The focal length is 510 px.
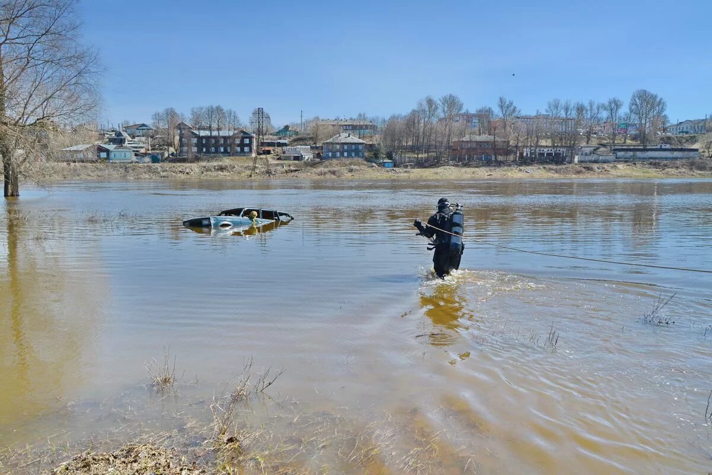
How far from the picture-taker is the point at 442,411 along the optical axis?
208 inches

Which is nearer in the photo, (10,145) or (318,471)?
(318,471)

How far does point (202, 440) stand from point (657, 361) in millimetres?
5689

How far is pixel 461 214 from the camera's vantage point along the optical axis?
11.0 m

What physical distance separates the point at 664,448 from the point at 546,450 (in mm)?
1090

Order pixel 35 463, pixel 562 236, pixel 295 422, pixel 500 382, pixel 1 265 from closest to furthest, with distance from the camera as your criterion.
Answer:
1. pixel 35 463
2. pixel 295 422
3. pixel 500 382
4. pixel 1 265
5. pixel 562 236

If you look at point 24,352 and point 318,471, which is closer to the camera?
point 318,471

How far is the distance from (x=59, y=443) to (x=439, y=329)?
5343 millimetres

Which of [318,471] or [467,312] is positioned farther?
[467,312]

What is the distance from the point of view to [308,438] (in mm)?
4738

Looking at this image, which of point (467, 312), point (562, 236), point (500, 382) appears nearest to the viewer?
point (500, 382)

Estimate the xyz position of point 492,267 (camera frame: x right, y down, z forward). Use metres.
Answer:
(3.60, 0.79, 13.41)

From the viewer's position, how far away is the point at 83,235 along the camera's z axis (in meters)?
19.7

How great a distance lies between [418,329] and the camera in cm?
809

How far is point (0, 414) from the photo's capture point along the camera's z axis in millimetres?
5211

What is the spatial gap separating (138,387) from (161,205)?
105 ft

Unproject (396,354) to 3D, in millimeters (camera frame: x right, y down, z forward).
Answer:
(546, 1588, 6922)

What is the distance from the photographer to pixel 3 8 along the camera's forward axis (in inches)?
852

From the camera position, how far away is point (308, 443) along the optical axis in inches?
183

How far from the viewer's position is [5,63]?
22.2 m

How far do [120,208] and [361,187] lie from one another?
34.5 meters

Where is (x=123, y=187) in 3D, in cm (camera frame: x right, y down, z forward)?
(-2888, -622, 6300)

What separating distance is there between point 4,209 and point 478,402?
3285cm
